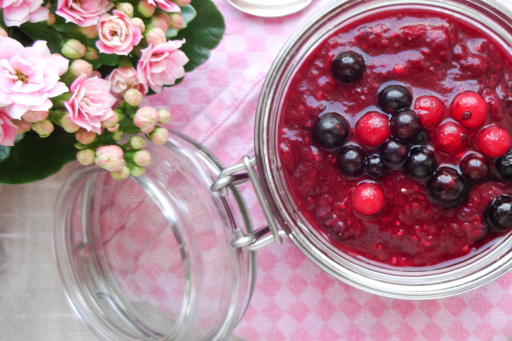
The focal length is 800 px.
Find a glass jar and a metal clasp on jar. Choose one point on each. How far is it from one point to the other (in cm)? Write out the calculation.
Glass jar: at (223, 216), depth ≈ 26.1 cm
Metal clasp on jar: at (239, 179), depth ≈ 25.6 cm
Gap across the image ≈ 1.4 cm
Depth gap = 26.1 - 25.6 = 0.5 cm
Straight-line distance = √(gap across the image² + depth gap²) = √(1.4² + 0.5²) = 1.5 cm
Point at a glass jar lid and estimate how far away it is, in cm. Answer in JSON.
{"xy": [155, 255], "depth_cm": 28.3}
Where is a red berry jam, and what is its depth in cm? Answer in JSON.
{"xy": [410, 138], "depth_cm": 24.5}
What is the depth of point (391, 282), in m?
0.257
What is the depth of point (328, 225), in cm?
25.1
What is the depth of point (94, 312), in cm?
27.2
